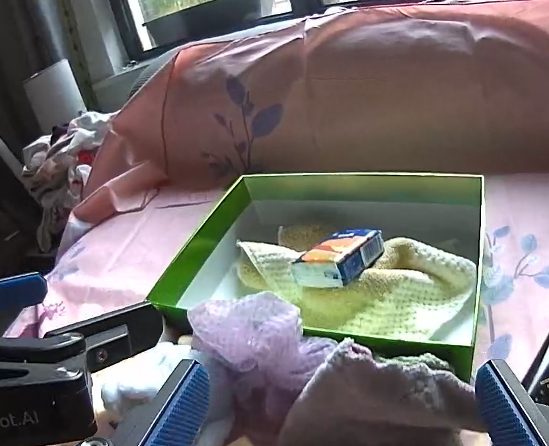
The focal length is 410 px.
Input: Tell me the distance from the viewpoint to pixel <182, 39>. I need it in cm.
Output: It's 132.8 centimetres away.
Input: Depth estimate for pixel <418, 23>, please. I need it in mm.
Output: Somewhere near 517 millimetres.
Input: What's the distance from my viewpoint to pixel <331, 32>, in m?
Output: Roughly 0.560 metres from the viewpoint.
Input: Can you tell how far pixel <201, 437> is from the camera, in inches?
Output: Roughly 9.9 inches.
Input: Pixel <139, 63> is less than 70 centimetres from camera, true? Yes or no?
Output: no
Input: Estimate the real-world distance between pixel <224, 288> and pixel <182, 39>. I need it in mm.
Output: My estimate is 1183 millimetres.
